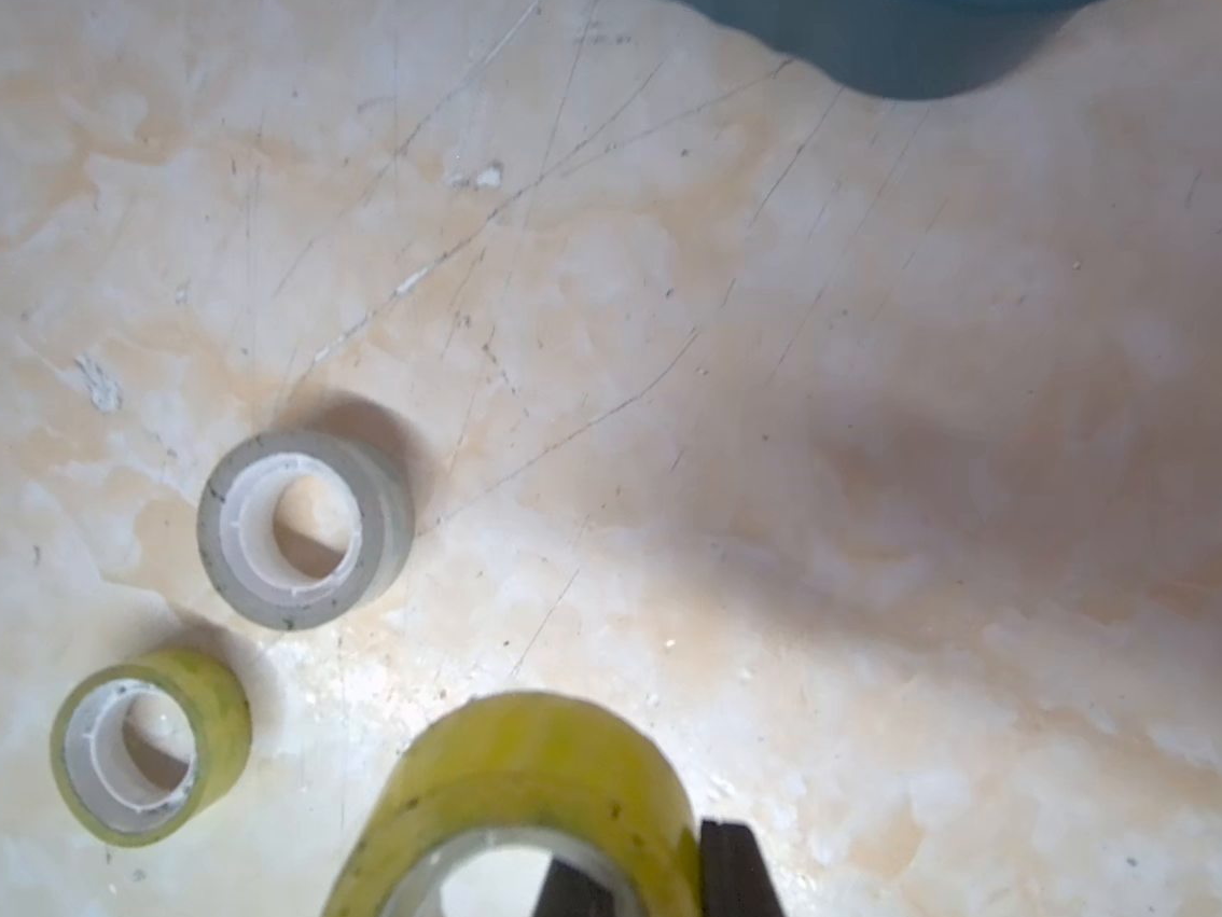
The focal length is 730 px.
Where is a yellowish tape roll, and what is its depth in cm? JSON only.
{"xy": [134, 810], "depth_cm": 18.6}
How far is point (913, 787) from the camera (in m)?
0.188
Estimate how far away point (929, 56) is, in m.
0.145
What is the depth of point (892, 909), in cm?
18.9
